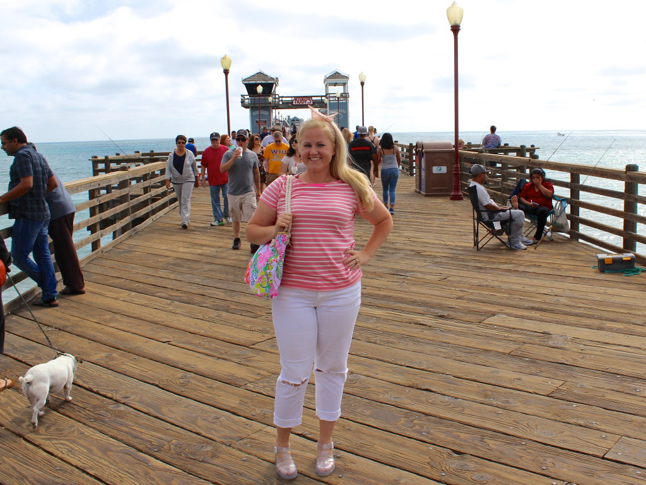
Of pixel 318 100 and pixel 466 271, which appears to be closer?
pixel 466 271

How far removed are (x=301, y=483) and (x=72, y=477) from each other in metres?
1.07

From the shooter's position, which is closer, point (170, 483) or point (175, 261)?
point (170, 483)

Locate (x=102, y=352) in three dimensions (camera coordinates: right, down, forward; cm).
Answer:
(-163, 81, 450)

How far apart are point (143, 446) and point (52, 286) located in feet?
10.6

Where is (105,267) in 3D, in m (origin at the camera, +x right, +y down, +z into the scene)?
(-2.73, 0.31, 7.62)

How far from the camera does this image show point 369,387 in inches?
147

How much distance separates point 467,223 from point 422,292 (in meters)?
4.65

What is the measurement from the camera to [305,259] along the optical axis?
8.43ft

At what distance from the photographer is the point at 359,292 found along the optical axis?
2654 mm

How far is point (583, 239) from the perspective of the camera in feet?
27.6

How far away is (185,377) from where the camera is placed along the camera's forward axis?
3.97 metres

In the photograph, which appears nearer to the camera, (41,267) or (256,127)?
(41,267)

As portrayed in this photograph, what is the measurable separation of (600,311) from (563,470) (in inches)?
110

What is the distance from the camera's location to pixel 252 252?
8.31m

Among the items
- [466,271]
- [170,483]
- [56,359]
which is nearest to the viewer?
[170,483]

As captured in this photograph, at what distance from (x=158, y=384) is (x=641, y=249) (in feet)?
48.7

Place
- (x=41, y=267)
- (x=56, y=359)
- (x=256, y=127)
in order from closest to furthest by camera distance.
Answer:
1. (x=56, y=359)
2. (x=41, y=267)
3. (x=256, y=127)

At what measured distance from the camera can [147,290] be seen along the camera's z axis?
253 inches

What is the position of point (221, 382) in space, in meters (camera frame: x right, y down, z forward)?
(-0.65, 0.89, 3.88)

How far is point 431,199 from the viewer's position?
1394 centimetres

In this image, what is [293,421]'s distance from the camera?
2.69 meters

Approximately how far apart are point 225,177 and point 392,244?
144 inches
